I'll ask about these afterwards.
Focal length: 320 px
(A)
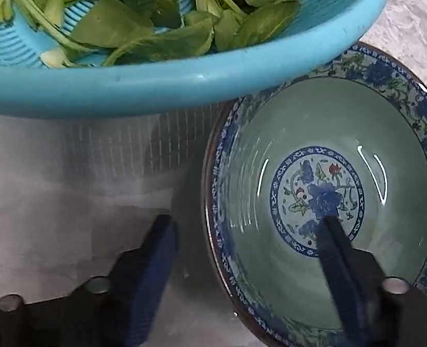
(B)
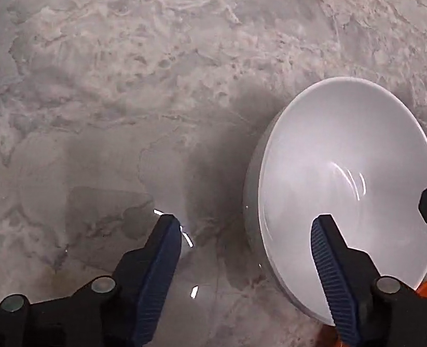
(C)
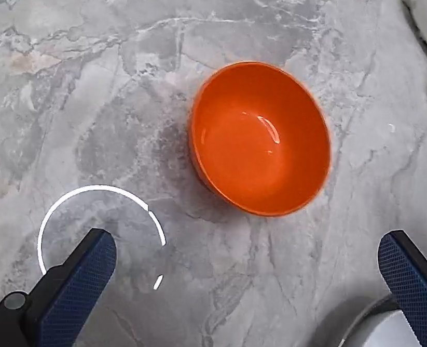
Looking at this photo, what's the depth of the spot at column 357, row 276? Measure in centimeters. 28.3
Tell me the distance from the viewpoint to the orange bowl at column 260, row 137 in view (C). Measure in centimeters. 25.5
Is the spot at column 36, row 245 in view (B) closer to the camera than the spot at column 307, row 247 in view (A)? yes
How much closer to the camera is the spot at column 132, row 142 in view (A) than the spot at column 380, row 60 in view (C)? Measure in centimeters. 20.4
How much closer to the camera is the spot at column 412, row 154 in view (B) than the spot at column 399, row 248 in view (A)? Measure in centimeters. 2.4
